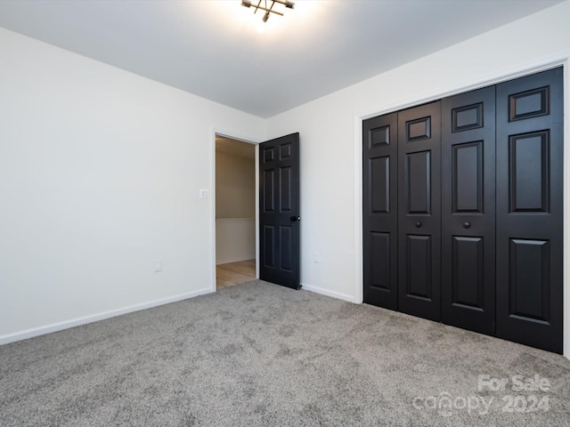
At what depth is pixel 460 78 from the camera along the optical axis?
219 centimetres

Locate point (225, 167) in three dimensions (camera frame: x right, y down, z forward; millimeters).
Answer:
(-1252, -970, 5582)

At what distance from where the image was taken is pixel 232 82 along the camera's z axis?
285cm

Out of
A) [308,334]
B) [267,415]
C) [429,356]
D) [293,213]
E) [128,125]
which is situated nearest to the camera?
[267,415]

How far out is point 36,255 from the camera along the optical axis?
215 cm

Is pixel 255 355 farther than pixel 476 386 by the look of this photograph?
Yes

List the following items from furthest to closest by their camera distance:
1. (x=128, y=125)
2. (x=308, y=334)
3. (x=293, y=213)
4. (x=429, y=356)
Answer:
(x=293, y=213)
(x=128, y=125)
(x=308, y=334)
(x=429, y=356)

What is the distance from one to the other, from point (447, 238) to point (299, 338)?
152 cm

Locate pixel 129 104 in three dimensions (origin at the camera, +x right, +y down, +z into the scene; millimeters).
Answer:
(-1563, -1098, 2656)

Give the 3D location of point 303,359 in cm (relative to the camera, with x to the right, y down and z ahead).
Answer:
(12, 98, 176)

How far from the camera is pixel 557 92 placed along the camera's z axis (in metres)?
1.81

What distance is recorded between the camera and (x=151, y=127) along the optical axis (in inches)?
111

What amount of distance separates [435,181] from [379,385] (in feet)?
5.62

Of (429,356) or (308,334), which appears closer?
(429,356)

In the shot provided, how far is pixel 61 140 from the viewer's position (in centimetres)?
226

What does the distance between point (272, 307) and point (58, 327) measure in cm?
186

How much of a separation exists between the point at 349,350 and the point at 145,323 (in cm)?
178

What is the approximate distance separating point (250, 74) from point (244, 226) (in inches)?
135

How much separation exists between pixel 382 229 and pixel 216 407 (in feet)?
6.89

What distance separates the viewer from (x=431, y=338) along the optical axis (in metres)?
2.05

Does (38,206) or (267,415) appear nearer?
(267,415)

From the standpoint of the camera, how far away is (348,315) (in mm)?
2535

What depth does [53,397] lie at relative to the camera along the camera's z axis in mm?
1419
